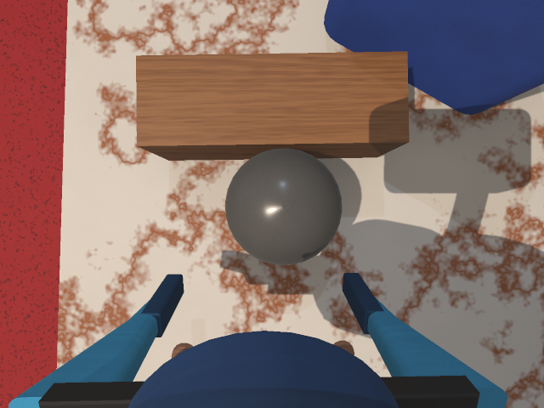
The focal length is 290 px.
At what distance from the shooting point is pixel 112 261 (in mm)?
173

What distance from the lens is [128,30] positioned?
0.175 m

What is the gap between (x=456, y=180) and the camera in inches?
6.83

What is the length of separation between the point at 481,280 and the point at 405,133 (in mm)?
107

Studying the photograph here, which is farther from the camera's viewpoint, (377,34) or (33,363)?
(33,363)

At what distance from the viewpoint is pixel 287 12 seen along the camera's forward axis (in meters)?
0.175

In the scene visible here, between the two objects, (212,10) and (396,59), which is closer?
(396,59)

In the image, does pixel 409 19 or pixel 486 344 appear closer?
pixel 409 19

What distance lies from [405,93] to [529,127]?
101 millimetres

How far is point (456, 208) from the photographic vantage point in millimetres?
173

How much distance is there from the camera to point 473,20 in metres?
0.116

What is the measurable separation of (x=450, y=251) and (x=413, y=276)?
27 mm

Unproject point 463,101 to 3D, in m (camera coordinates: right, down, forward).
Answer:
(0.106, -0.057, 0.163)

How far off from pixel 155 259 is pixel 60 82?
0.396 ft

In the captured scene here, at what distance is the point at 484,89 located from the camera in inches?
5.77

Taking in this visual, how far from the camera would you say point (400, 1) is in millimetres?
126

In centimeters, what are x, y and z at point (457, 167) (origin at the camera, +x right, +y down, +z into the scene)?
(11.0, -2.2, 17.3)

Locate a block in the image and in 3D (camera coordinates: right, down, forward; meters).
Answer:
[272, 104], at (0.000, -0.045, 0.133)

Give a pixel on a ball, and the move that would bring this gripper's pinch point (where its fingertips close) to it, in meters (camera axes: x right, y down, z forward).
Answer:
(283, 206), offset (0.008, -0.035, -0.020)
